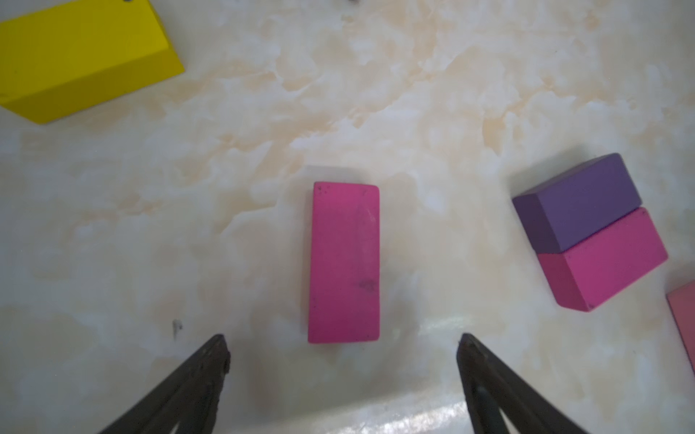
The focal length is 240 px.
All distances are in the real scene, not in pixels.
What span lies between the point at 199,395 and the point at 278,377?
1.24 inches

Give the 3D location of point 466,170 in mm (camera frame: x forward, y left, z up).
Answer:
(129, -65, 20)

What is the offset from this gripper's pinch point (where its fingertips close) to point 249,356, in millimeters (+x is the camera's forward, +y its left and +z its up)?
(6, 39, -6)

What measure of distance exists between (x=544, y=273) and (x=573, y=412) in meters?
0.07

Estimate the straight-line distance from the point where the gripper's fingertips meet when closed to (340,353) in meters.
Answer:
0.01

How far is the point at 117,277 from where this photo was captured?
0.10 m

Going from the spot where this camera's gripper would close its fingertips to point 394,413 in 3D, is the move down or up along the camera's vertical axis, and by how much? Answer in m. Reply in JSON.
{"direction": "down", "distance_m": 0.033}

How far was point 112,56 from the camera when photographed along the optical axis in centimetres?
9.4

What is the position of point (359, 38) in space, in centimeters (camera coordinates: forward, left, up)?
(12.9, -0.8, 8.5)

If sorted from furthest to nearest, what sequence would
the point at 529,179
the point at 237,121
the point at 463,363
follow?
the point at 529,179, the point at 237,121, the point at 463,363

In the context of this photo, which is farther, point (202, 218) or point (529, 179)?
point (529, 179)

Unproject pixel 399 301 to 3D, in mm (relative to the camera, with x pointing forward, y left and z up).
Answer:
(114, -26, -39)

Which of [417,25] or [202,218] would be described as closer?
[202,218]

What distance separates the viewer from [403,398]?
10.9 centimetres

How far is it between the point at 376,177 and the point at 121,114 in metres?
0.12

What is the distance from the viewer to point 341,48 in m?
0.13

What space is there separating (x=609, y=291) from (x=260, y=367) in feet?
0.54

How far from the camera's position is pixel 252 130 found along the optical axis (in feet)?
0.37

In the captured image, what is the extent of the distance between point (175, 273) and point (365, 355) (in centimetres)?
8.7

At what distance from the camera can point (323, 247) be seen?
0.321 feet

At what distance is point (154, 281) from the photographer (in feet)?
0.32

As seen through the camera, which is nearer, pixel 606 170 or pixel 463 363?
pixel 463 363

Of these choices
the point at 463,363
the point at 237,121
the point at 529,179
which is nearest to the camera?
the point at 463,363

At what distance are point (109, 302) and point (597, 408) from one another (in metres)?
0.23

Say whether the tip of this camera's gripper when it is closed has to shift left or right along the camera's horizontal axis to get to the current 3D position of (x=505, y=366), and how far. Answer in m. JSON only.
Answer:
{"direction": "right", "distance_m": 0.050}

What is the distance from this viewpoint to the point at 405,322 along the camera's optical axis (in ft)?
0.37

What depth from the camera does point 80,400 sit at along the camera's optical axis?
0.09 meters
